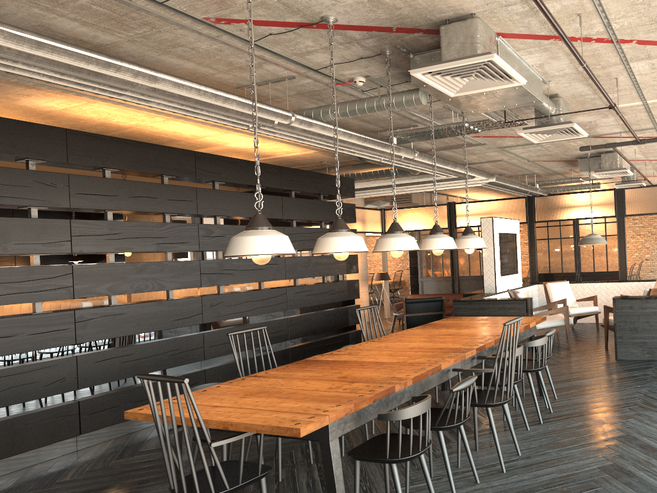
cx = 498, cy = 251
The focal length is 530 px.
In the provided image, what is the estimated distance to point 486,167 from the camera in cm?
1000

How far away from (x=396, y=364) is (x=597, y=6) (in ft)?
8.96

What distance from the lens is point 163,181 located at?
215 inches

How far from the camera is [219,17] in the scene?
3.41 metres

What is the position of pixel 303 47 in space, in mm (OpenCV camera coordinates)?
(-1447, -1516, 3956)

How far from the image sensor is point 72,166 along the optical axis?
4714 mm

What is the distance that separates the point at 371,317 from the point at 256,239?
11.3 m

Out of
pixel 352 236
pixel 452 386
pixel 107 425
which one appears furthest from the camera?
pixel 452 386

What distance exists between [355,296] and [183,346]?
113 inches

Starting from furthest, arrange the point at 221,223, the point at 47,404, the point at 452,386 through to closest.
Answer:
1. the point at 221,223
2. the point at 452,386
3. the point at 47,404

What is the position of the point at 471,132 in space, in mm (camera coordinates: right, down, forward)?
(-307, -1362, 6096)

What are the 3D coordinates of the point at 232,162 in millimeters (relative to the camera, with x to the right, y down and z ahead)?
(-3035, -1026, 6101)

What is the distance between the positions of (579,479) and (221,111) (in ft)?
12.4

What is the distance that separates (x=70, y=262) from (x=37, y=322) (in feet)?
22.3

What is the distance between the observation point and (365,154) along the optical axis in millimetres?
6182

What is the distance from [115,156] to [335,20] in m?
2.88

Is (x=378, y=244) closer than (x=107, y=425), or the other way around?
(x=378, y=244)

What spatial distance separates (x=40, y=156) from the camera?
4.35 meters

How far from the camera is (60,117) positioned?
5.43 m

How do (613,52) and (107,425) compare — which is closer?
(613,52)

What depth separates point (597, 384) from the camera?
5.86 m

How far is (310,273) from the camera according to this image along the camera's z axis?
7.21 m

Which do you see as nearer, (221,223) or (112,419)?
(112,419)
